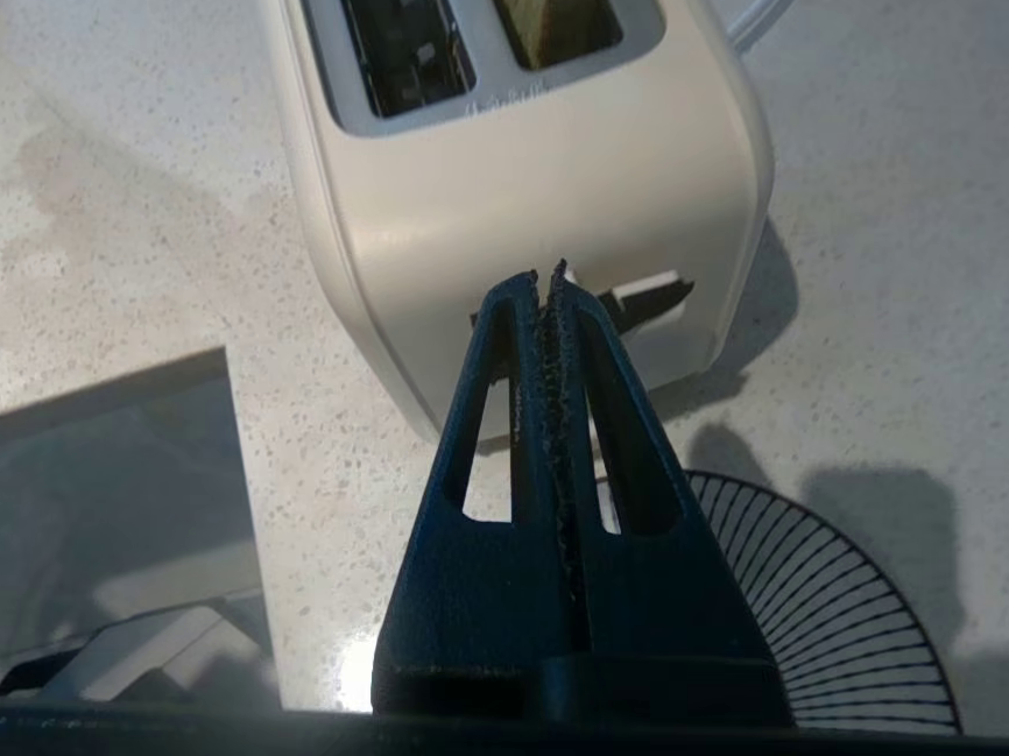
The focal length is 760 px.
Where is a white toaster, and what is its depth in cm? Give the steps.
Position in the image: (487, 169)
Edges: (294, 185), (751, 91)
Size in the image = sqrt((751 - 294)^2 + (185 - 91)^2) = 467 px
Actual size ≈ 12.1 cm
Depth = focal length * actual size / size in the image = 760 * 12.1 / 467 = 19.7 cm
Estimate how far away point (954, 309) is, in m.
0.33
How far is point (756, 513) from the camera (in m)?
0.29
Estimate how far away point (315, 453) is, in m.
0.34
